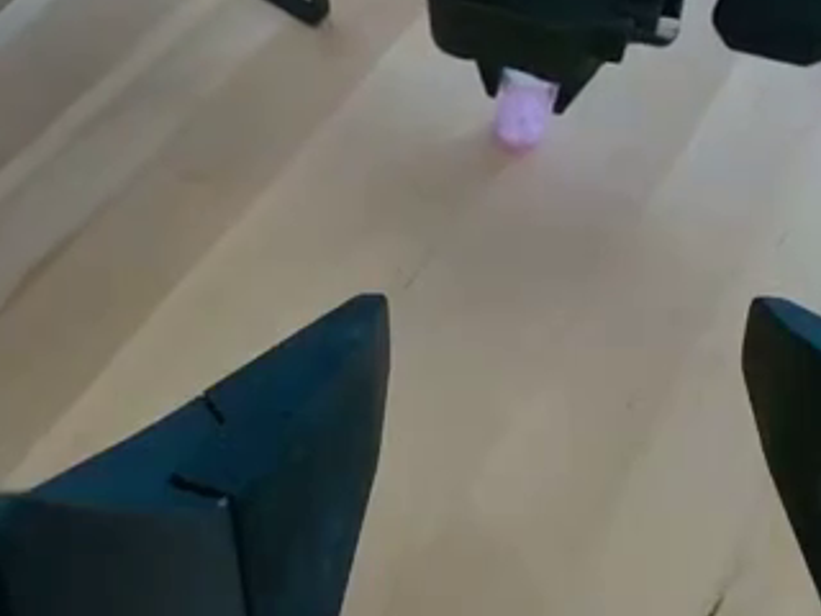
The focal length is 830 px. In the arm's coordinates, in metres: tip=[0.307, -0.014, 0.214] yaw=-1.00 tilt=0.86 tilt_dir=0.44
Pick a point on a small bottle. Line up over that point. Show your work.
Small bottle: pixel (524, 101)
Where the gripper would land: (426, 544)
Error right in the picture ≈ 0.034 m
Error up in the picture ≈ 0.181 m
Picture right, in the arm's axes = (cos(yaw), sin(yaw)) = (cos(-1.00), sin(-1.00)) = (0.540, -0.841)
Picture up, in the arm's axes = (-sin(yaw), cos(yaw)) = (0.841, 0.540)
Move = error right × picture right + error up × picture up = 0.034 × (0.540, -0.841) + 0.181 × (0.841, 0.540) = (0.171, 0.069) m
Target = tip + move = (0.307, -0.014) + (0.171, 0.069) = (0.478, 0.055) m
Length of the move = √(0.171² + 0.069²) = 0.184 m
Lined up before the move (within 0.02 m)? 0.184 ≥ 0.02, so no
